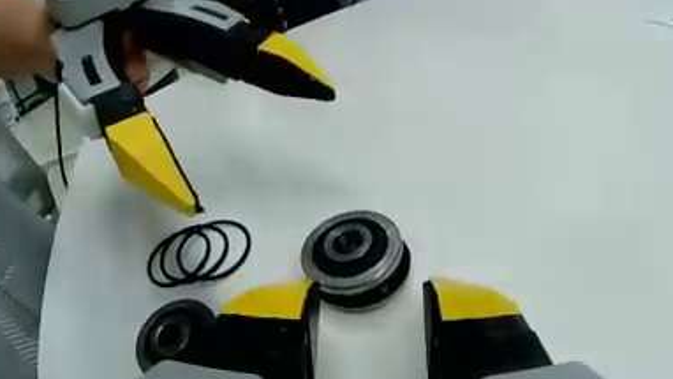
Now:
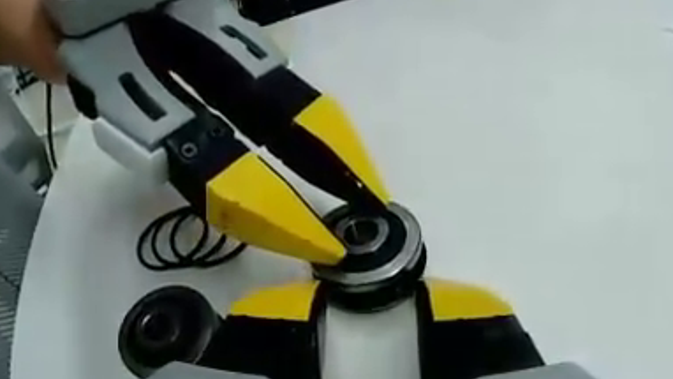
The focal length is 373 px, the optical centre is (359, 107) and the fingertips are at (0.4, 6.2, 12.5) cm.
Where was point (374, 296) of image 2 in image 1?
[363, 297]
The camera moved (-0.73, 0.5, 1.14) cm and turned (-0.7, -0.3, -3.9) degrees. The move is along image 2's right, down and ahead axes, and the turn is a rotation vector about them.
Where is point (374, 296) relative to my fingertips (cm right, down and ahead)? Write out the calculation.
Same point in image 1: (363, 297)
Lens distortion: too large to triangulate
Estimated depth ~ 11.4 cm
Right of the camera ~ 0.5 cm
Down from the camera ~ 6.3 cm
From the fingertips = (right, down, depth) - fingertips = (0.5, 6.3, 11.4) - (0.4, 6.2, 12.5) = (0.1, 0.1, -1.1) cm
Would the fingertips close on that exact spot? yes
